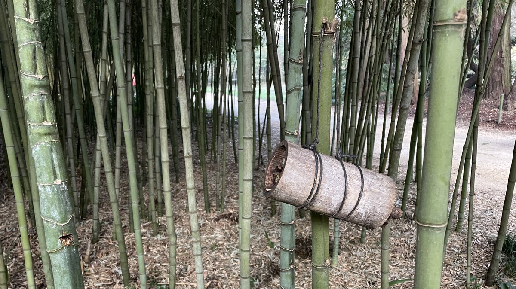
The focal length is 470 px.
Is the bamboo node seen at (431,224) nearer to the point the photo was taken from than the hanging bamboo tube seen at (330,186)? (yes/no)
Yes.
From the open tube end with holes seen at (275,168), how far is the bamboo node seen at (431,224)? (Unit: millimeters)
Approximately 276 mm.
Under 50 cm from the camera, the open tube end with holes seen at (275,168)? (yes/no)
No.
